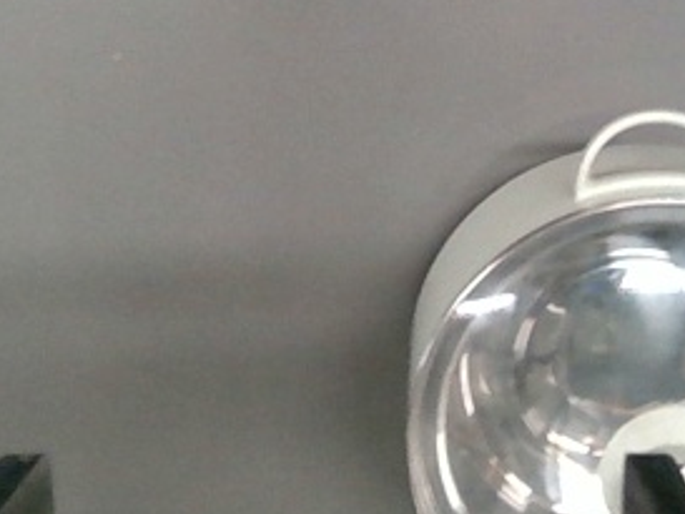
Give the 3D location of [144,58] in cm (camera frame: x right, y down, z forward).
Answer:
(-11.5, -11.6, 56.3)

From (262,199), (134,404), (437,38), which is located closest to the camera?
(437,38)

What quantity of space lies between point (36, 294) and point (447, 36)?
297mm

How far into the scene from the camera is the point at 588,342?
0.580m

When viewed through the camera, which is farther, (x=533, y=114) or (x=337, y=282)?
(x=337, y=282)

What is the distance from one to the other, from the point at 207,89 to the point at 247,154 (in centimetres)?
4.5

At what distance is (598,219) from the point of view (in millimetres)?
450

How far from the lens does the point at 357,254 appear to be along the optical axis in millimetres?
583

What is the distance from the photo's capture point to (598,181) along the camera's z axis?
0.460 meters

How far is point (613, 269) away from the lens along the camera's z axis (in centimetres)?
56.4

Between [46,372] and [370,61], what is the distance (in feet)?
0.925

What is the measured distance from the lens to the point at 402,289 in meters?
0.586

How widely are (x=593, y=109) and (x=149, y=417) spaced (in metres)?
0.332

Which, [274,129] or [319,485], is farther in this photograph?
[319,485]

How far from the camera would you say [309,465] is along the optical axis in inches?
24.63

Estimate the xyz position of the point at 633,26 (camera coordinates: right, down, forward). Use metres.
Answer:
(0.164, -0.130, 0.531)

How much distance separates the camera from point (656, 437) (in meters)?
0.420
